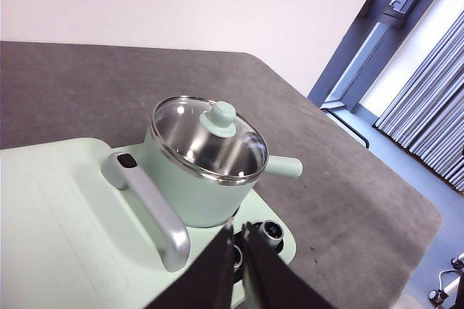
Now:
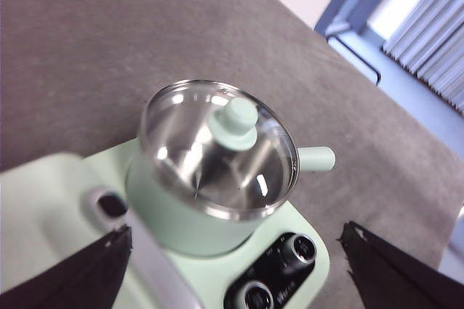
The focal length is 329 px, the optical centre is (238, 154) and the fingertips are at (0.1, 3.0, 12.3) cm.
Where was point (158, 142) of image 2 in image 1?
[164, 135]
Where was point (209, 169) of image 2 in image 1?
[200, 157]
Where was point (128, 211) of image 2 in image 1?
[138, 166]
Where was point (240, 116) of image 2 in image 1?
[222, 111]
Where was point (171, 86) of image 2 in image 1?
[174, 97]
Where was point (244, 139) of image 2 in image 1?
[226, 130]
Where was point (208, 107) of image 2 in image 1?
[201, 113]
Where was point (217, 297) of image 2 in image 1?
[202, 246]
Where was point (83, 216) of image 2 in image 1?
[104, 173]
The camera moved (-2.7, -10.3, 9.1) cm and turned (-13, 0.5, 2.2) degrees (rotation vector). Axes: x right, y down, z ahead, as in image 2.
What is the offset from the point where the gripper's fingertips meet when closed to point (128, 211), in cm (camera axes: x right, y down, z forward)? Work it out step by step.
In image 1: (138, 166)
Lens distortion: small
Corrected for the turn = (138, 166) rotated by (13, -0.5, -2.2) degrees = (132, 95)
Disparity in y = 95 − 211 = -116 px
Pixels from centre = 95 − 154 = -59 px
Depth = (focal length × move down − pixels from centre × move ahead) / disparity = (329 × (-10.3) − (-59) × 9.1) / (-116) = (-3388.7 − (-536.9)) / (-116) = -2851.8 / (-116) = 24.6 cm
Right of the camera = (x − centre x) × depth / focal length = (128 − 238) × 24.6 / 329 = -8.2 cm
Down from the camera = (y − centre y) × depth / focal length = (211 − 154) × 24.6 / 329 = 4.3 cm
Offset = (right, down, depth) − fingertips = (-8.2, 4.3, 24.6) − (0.1, 3.0, 12.3) = (-8.3, 1.3, 12.3) cm
Is that point where the fingertips would close? no
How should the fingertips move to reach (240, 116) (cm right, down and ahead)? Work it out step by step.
In image 1: (222, 111)
Lens distortion: small
Corrected for the turn = (222, 111) rotated by (13, -0.5, -2.2) degrees = (215, 32)
Disparity in y = 32 − 116 = -84 px
Pixels from centre = 32 − 154 = -122 px
Depth = (focal length × move down − pixels from centre × move ahead) / disparity = (329 × (-10.3) − (-122) × 9.1) / (-84) = (-3388.7 − (-1110.2)) / (-84) = -2278.5 / (-84) = 27.1 cm
Right of the camera = (x − centre x) × depth / focal length = (240 − 238) × 27.1 / 329 = 0.2 cm
Down from the camera = (y − centre y) × depth / focal length = (116 − 154) × 27.1 / 329 = -3.1 cm
Offset = (right, down, depth) − fingertips = (0.2, -3.1, 27.1) − (0.1, 3.0, 12.3) = (0.1, -6.1, 14.8) cm
Is that point where the fingertips would close? no
